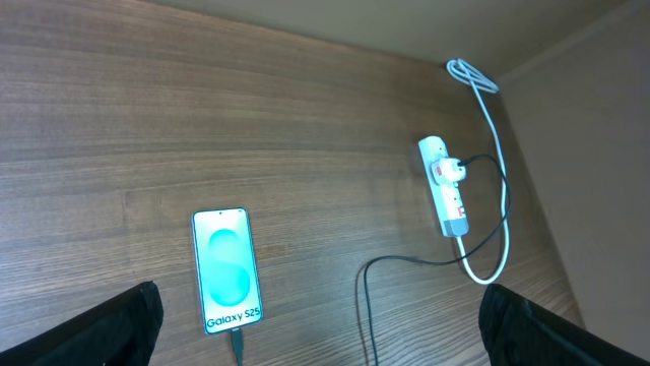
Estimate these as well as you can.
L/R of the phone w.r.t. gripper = left
